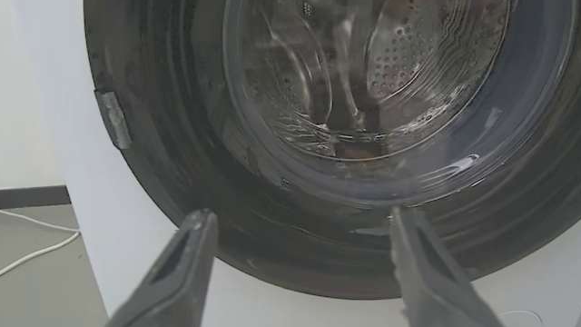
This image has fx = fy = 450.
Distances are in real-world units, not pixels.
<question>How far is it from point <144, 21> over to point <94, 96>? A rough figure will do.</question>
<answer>Around 72 mm.</answer>
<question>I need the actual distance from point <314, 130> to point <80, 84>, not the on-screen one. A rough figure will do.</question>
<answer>Around 220 mm.</answer>
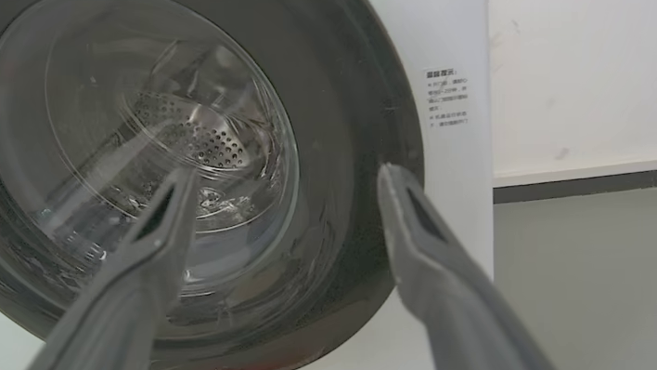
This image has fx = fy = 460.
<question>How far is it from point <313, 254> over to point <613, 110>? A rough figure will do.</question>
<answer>Around 812 mm.</answer>
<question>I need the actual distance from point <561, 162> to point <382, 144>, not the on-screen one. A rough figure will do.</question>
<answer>Around 813 mm.</answer>
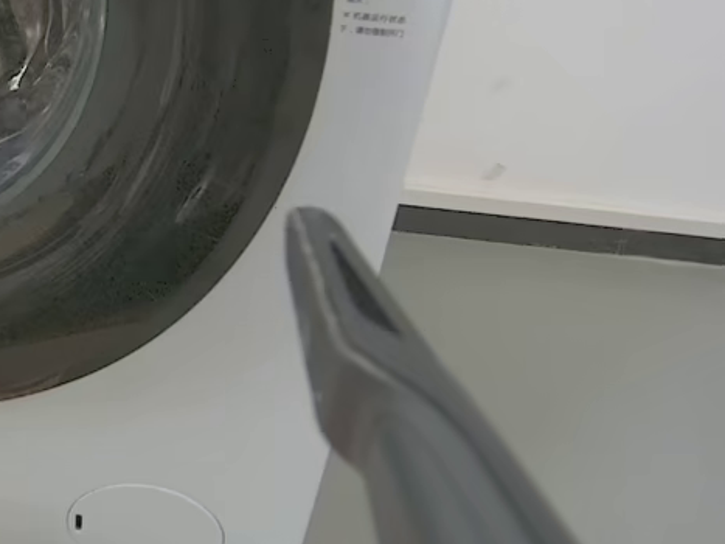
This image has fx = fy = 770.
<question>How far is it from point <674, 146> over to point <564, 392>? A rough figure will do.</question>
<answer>Around 364 mm.</answer>
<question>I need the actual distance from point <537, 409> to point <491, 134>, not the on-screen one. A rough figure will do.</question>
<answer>Around 347 mm.</answer>
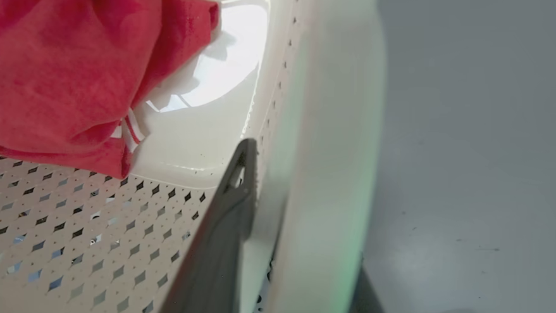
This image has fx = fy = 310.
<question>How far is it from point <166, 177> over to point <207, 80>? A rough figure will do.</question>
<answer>Around 91 mm.</answer>
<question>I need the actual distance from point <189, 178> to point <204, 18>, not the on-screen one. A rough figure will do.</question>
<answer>Around 128 mm.</answer>
